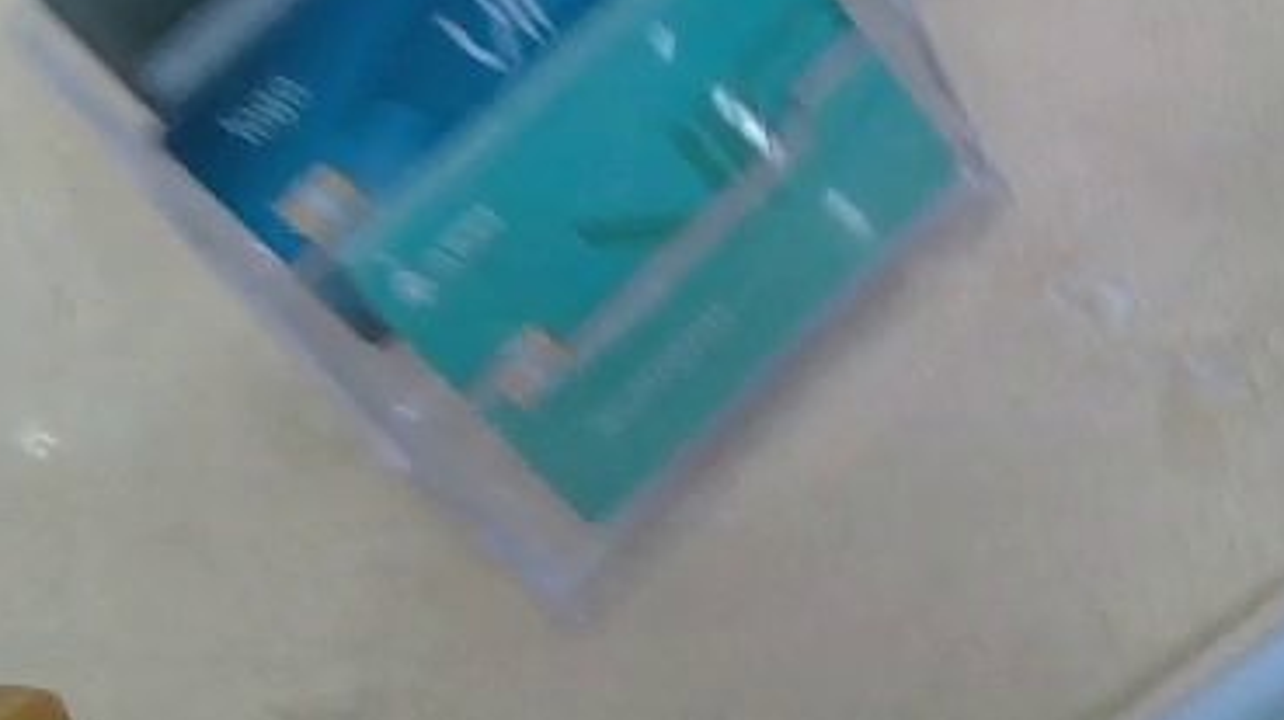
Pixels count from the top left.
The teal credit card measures 0.084 m across.
